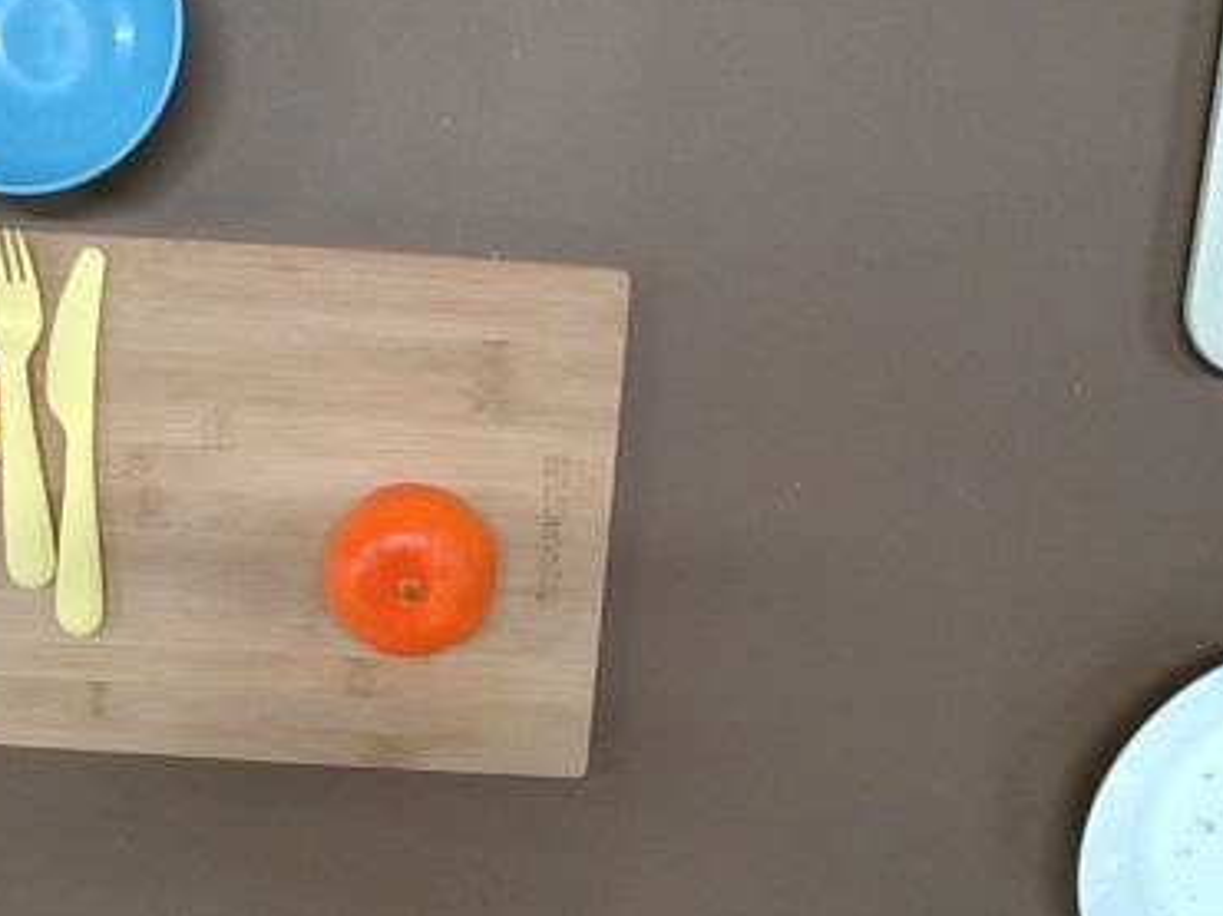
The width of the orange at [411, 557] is 7.2 cm.
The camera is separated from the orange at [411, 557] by 52.8 cm.
